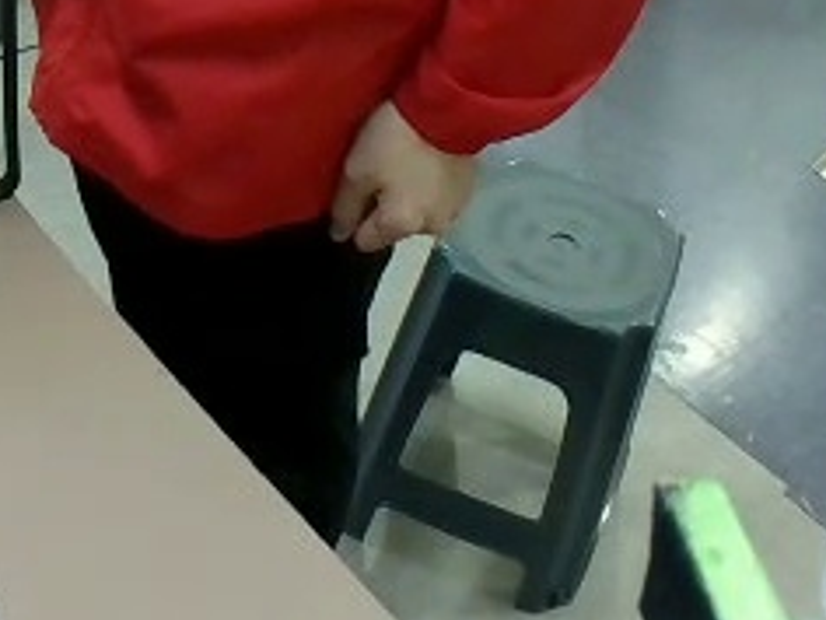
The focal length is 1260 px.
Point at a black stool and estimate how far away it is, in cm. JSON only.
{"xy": [530, 345], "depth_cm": 126.4}
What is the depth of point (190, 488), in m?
0.45
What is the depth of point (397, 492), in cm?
135.6
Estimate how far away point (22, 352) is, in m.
0.49
